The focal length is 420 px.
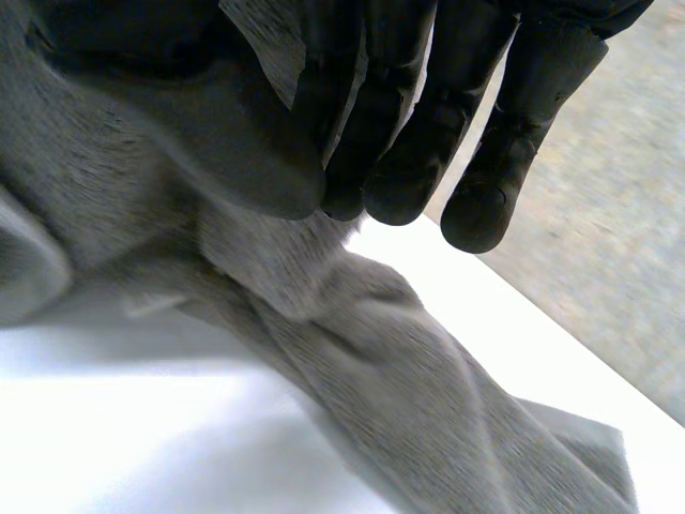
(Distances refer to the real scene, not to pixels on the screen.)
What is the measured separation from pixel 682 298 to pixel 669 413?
0.138m

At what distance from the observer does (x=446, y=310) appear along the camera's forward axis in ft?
1.517

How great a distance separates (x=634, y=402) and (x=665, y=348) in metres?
0.082

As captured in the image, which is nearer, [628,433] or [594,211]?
[628,433]

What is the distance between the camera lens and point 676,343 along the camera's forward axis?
0.500 metres

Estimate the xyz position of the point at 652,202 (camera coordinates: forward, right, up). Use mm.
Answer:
(533, 400, 65)

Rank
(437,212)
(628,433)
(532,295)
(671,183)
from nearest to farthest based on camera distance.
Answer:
(628,433), (671,183), (532,295), (437,212)

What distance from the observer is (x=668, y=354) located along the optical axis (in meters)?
0.504

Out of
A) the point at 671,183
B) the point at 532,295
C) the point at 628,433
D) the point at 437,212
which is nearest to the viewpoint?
the point at 628,433

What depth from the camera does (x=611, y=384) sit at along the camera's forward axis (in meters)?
0.496

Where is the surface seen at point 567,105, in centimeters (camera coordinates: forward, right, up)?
(62.8, 34.4, 22.2)

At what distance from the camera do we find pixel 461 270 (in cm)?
60.9

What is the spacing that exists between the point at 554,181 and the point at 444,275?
244 millimetres

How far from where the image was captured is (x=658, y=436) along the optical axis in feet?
1.421

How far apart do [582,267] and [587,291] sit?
0.114 ft

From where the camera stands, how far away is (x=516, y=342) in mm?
474

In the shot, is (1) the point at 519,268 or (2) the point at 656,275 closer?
(2) the point at 656,275

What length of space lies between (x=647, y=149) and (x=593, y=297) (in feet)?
0.672

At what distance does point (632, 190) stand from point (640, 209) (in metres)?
0.029

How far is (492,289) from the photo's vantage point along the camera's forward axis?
23.47 inches

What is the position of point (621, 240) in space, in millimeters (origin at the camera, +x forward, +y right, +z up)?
(556, 376, 17)

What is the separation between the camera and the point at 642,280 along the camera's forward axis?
1.746 feet
